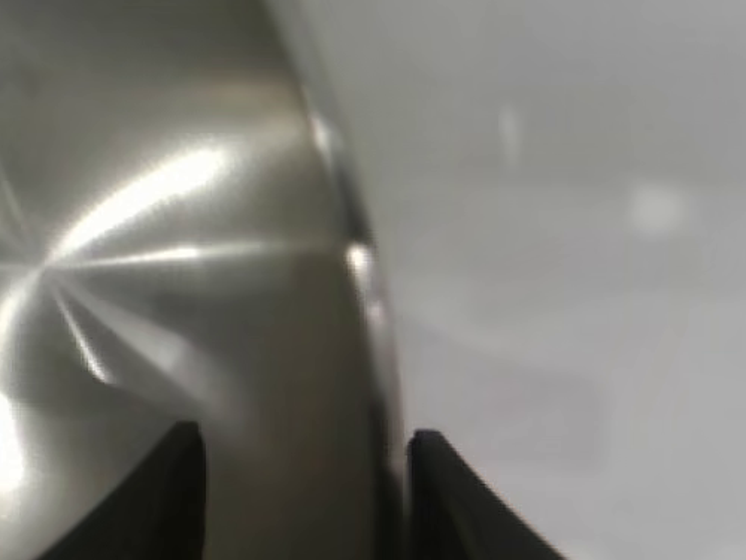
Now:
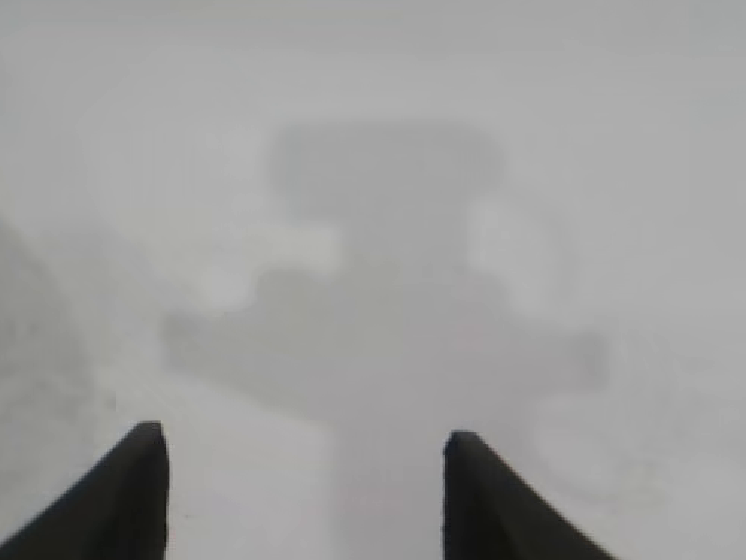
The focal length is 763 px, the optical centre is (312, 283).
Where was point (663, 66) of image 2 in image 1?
out of view
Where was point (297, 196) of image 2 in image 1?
[538, 132]
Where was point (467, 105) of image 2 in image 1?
out of view
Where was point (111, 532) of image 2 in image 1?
on the gripper
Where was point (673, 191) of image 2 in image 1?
out of view
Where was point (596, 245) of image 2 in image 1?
out of view
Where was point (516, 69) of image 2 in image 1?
out of view
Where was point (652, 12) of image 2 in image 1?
out of view
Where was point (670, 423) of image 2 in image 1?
out of view
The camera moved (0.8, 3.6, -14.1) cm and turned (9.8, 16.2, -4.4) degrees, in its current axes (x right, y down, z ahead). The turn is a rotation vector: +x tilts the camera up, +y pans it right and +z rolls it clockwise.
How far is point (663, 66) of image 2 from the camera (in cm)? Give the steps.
Match in image 1: out of view, so can't triangulate
Depth by eye: about 31.2 cm
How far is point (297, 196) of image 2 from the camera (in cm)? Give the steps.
Match in image 1: (538, 132)
Lens distortion: small
Without the rotation = (538, 132) rotated by (-9.8, -16.2, 4.4) degrees = (319, 277)
Parallax in y = 277 - 196 = 81 px
Pixels from centre = 277 - 283 = -6 px
Depth = (focal length * move down - pixels from centre * move ahead) / parallax = (763 * 3.6 - (-6) * (-14.1)) / 81 = (2746.8 - 84.6) / 81 = 2662.2 / 81 = 32.9 cm
